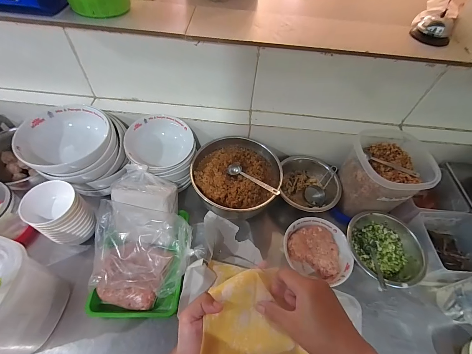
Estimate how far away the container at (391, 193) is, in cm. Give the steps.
Opposite edges: (339, 173), (441, 174)
Real span ≈ 25.2 cm
Span in the image = √((441 − 339)² + (174 − 173)²) = 102 px
Focal length ≈ 240 px
Depth = focal length × real span ÷ span in the image = 240 × 25.2 ÷ 102 = 59.3 cm
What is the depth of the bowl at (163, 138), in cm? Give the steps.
Opposite edges: (123, 141), (195, 141)
Real span ≈ 17.2 cm
Span in the image = 195 − 123 = 72 px
Depth = focal length × real span ÷ span in the image = 240 × 17.2 ÷ 72 = 57.3 cm
